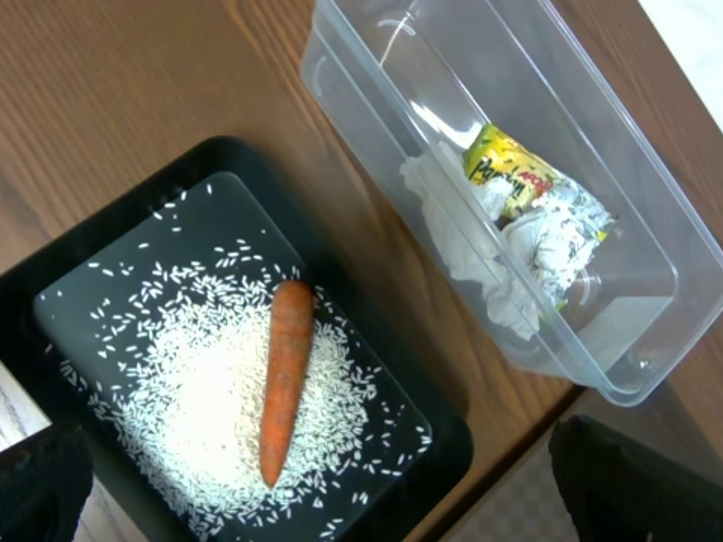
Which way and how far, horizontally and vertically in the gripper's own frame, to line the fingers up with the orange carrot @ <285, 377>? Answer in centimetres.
2cm to the left, then 12cm down

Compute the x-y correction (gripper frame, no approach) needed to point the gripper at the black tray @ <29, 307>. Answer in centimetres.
18cm to the left, then 8cm down

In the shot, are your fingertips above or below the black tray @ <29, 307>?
below

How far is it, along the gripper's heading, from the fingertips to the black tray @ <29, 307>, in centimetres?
19cm

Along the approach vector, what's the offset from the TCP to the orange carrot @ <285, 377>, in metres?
0.18m

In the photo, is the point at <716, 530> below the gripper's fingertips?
yes

